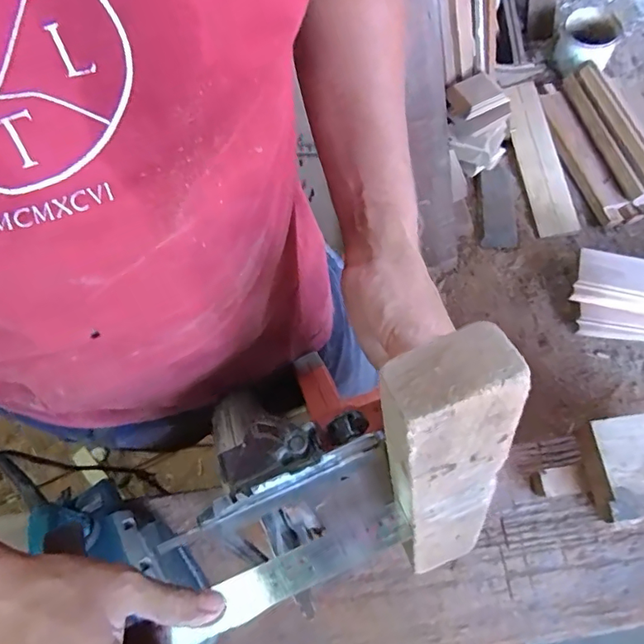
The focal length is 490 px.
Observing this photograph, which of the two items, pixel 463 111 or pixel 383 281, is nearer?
pixel 383 281

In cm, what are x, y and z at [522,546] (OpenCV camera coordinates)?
(22.1, 24.7, 52.5)

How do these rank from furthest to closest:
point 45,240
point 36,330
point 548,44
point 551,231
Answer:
point 548,44, point 551,231, point 36,330, point 45,240

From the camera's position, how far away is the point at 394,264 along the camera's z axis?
0.33 metres

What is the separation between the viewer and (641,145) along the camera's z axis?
139.8 cm

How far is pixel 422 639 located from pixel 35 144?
543mm

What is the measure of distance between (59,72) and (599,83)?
1796 millimetres

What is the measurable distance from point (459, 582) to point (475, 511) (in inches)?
8.79

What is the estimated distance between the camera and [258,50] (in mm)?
225

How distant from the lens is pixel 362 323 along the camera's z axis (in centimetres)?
36.6

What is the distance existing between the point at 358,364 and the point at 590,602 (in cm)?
35.3

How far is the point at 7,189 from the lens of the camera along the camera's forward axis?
0.700 ft

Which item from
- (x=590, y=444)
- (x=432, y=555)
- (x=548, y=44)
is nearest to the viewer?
(x=432, y=555)

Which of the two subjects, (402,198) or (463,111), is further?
(463,111)

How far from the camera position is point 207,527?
30.3cm

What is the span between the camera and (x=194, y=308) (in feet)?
1.00

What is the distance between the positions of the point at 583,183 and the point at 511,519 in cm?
127.0

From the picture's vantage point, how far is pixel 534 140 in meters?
1.52

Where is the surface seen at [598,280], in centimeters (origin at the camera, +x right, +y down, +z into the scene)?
(69.4, -10.2, 119.6)

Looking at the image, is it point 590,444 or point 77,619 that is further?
point 590,444

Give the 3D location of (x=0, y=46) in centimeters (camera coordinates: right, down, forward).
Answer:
(-10.9, -9.3, 17.0)

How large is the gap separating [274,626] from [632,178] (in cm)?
148.8

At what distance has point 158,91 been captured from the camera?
214mm
